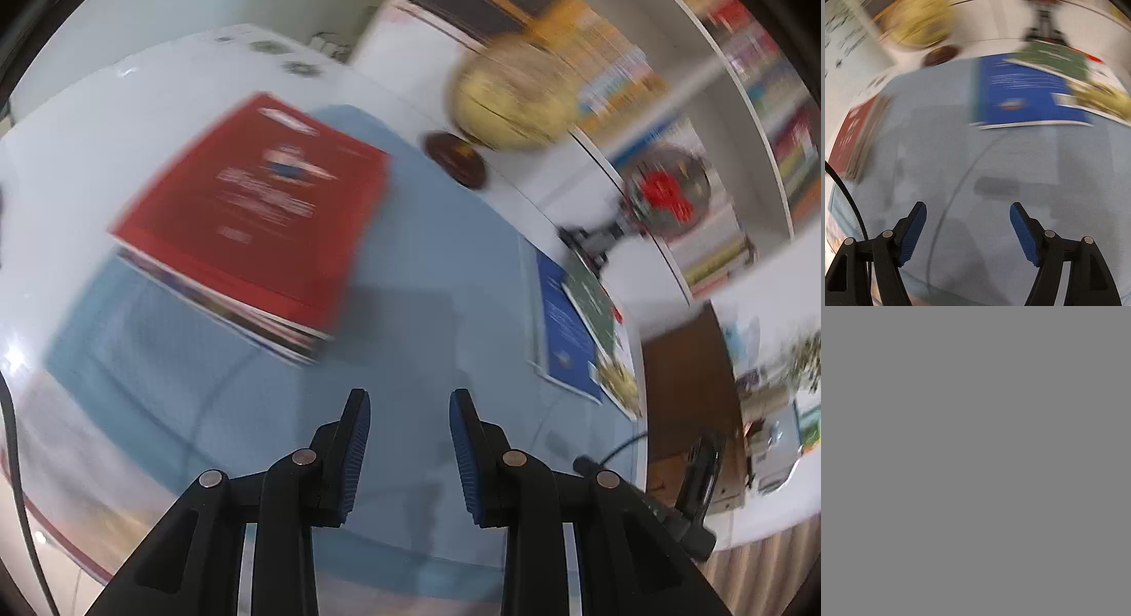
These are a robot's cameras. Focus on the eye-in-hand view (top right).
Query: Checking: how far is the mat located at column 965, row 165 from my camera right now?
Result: about 0.186 metres
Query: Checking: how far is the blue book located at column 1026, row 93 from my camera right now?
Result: about 0.207 metres
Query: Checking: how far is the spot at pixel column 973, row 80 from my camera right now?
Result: about 0.258 metres
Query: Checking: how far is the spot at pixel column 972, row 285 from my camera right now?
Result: about 0.115 metres
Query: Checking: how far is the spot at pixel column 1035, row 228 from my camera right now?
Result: about 0.075 metres
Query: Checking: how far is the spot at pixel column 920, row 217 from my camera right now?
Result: about 0.090 metres
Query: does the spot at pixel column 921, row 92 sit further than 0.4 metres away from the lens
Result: no
